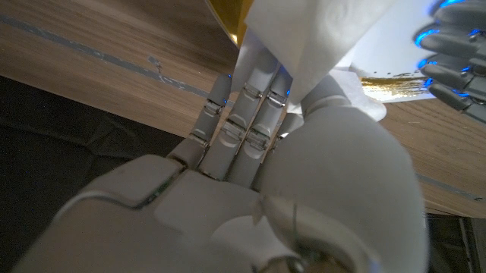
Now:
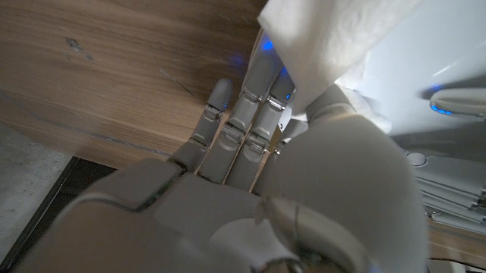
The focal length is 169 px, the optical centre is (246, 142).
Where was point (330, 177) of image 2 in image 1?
moved
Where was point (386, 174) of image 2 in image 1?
moved
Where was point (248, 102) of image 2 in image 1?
moved
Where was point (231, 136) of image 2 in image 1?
moved
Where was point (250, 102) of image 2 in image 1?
moved
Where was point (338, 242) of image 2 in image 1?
on the gripper
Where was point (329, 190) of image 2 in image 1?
moved
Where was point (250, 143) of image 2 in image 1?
moved
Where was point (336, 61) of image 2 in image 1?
moved
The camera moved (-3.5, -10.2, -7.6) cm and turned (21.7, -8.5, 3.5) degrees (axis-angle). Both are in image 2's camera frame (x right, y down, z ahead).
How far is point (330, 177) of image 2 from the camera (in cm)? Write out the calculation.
In image 1: it moved, so can't triangulate
Depth by eye ≈ 5.1 cm
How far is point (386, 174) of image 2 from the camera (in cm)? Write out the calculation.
In image 1: it moved, so can't triangulate
Depth by eye ≈ 5.0 cm
